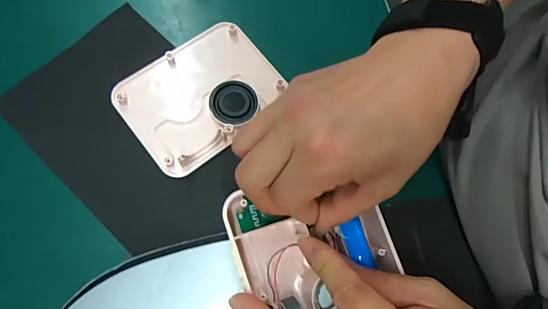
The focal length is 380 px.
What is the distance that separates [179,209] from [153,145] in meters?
0.06

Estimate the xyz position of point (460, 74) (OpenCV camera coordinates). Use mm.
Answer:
(103, -44, 207)

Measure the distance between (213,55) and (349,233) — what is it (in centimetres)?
18.8

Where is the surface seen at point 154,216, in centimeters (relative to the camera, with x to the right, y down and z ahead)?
(-9.4, 4.8, 29.7)

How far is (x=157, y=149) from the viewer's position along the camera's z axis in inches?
11.67

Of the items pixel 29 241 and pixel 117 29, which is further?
pixel 117 29

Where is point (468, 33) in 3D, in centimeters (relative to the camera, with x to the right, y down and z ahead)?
(10.6, -6.6, 20.5)

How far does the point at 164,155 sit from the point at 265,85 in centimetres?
10.3

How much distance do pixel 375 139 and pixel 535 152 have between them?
126 mm

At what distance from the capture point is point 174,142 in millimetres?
301

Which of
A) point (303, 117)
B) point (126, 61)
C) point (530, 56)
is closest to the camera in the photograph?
point (303, 117)

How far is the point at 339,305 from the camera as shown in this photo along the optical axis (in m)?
0.20

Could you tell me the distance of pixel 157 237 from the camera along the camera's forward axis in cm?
28.9

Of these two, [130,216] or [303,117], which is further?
[130,216]

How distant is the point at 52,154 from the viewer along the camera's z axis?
292mm

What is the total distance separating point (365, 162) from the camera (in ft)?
0.62

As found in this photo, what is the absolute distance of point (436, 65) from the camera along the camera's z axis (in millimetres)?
204

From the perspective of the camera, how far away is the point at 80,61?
0.32m

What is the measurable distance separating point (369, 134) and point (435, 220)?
0.15 metres

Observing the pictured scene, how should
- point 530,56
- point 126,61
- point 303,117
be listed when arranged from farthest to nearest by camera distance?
point 126,61
point 530,56
point 303,117

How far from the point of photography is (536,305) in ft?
0.77

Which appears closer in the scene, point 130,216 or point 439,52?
point 439,52

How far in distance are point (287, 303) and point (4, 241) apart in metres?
0.21
